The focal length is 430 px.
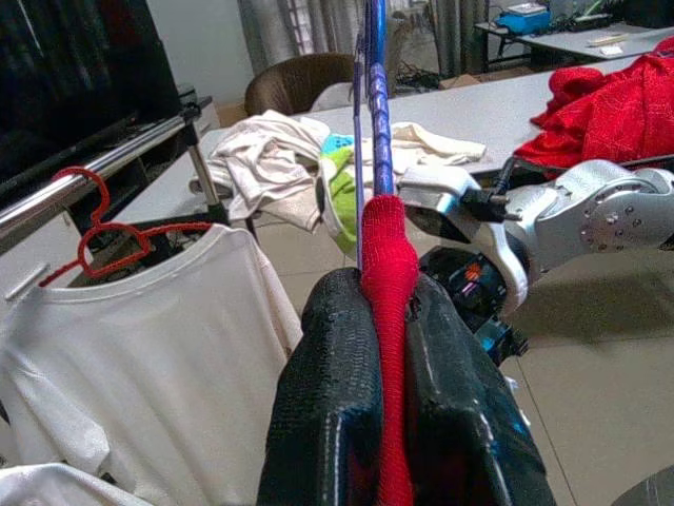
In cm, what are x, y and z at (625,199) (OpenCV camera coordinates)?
(17.8, -3.4, 26.9)

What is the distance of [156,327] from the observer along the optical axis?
0.628m

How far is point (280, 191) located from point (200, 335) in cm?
32.2

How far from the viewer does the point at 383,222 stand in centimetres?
8.9

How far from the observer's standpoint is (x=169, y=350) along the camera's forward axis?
0.653 m

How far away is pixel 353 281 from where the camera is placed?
0.082 meters

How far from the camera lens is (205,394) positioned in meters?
0.721

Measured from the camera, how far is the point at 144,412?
26.23 inches

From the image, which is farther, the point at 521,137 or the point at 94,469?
the point at 521,137

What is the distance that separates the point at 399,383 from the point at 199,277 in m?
0.614

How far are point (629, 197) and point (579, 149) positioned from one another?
1.700ft

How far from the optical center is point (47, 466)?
0.323 metres

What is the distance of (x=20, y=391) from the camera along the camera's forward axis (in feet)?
1.783

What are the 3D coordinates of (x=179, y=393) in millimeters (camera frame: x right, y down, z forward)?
(-263, 227, 688)

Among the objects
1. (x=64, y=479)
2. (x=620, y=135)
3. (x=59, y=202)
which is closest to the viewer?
(x=64, y=479)

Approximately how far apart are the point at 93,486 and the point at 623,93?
865mm

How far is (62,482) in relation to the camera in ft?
1.098

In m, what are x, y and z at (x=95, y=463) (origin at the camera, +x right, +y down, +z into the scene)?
(-0.357, 0.304, 0.613)

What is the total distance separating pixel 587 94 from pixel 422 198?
68.5 cm

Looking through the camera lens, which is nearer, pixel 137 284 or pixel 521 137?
pixel 137 284

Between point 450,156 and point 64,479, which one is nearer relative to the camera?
point 64,479

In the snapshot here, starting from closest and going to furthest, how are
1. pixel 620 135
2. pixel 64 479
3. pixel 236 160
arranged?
1. pixel 64 479
2. pixel 620 135
3. pixel 236 160

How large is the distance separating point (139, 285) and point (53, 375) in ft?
0.530
